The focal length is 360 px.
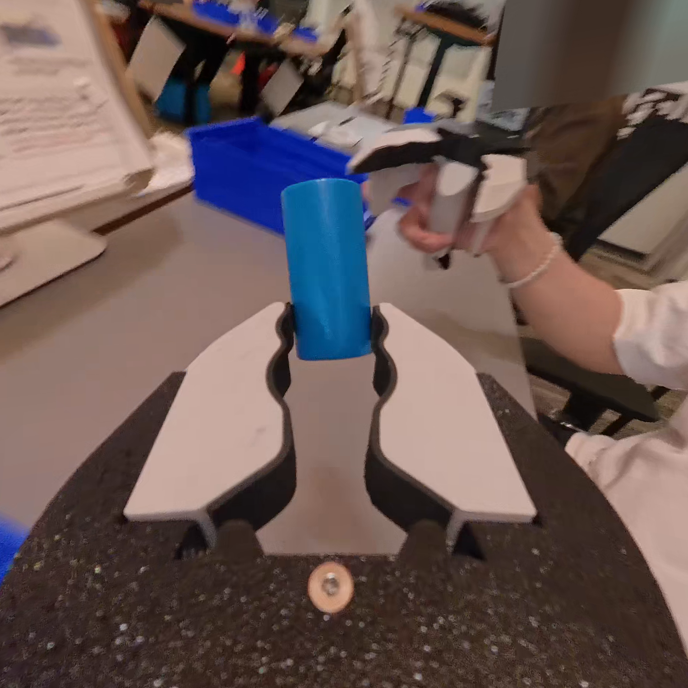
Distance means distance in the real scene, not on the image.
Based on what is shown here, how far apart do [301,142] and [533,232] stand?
0.495m

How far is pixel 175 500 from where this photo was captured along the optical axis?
6.3 centimetres

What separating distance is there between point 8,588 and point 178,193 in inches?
26.31

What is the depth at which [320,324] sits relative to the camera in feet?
0.409

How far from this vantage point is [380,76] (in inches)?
50.97

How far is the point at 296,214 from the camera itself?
121 millimetres

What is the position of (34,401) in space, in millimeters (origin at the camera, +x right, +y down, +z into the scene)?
(-247, 45, 281)

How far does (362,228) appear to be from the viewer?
0.128 metres

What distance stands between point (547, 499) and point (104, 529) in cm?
7.5

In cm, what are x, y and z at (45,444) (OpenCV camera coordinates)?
(-22.0, 7.3, 26.0)

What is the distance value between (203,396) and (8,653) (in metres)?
0.048

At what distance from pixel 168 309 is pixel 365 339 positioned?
0.337 metres

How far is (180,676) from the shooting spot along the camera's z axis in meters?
0.042

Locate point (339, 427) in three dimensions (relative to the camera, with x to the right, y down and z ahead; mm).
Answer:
(-6, 77, 342)

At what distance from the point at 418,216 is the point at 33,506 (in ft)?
1.162

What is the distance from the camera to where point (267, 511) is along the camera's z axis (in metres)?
0.073

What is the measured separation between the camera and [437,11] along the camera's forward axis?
2332mm

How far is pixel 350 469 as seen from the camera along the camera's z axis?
0.313 metres
